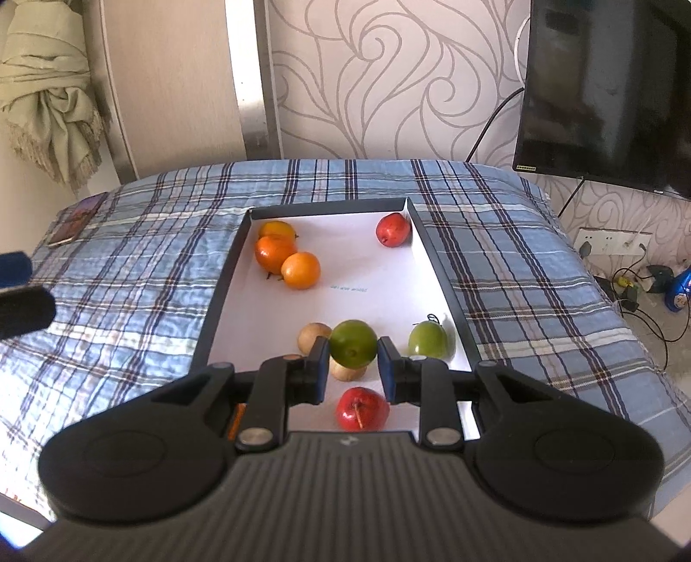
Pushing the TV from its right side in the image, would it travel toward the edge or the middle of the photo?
the middle
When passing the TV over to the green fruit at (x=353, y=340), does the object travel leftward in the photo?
yes
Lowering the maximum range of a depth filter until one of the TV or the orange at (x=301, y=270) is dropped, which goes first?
the TV
